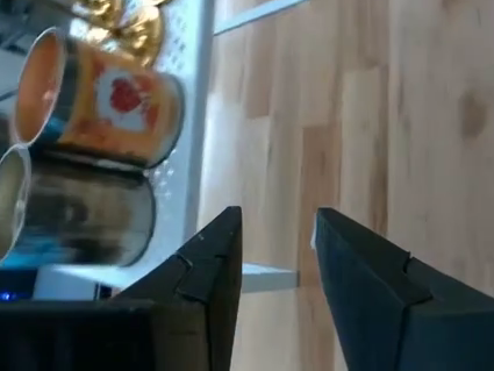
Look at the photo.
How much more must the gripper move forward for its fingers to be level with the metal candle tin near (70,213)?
11 centimeters
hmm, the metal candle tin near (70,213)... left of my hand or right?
left
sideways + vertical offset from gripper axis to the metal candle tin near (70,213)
12 centimeters left, 5 centimeters down
